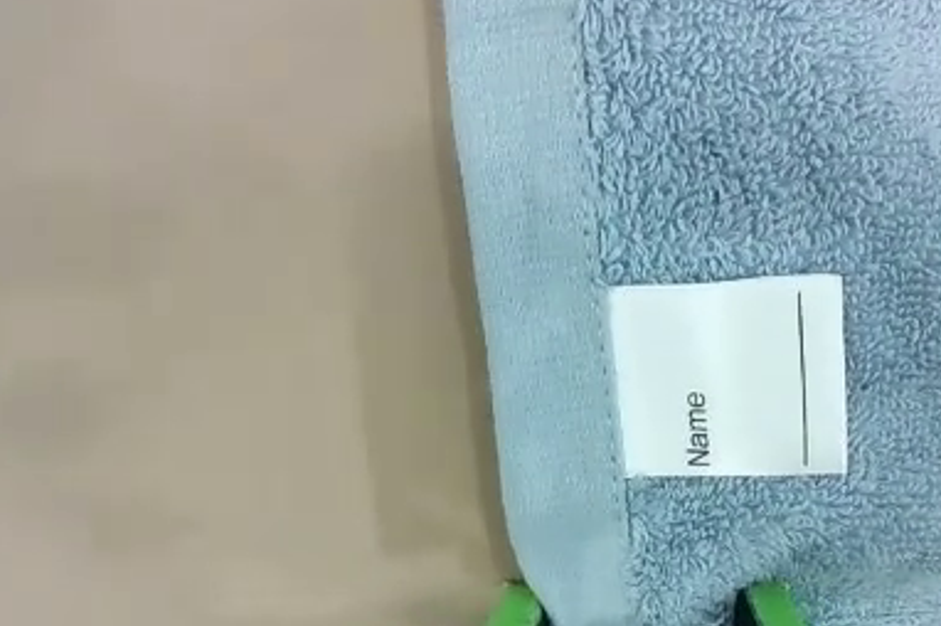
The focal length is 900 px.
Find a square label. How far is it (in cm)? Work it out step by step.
Location: (727, 375)
Opposite edges: (613, 380), (842, 374)
Span in the image = √((842 − 613)² + (380 − 374)²) = 229 px
Real span ≈ 3.5 cm
Depth = focal length × real span ÷ span in the image = 900 × 3.5 ÷ 229 = 13.8 cm
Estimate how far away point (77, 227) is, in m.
0.121
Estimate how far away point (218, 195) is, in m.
0.120
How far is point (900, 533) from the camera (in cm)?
14.4
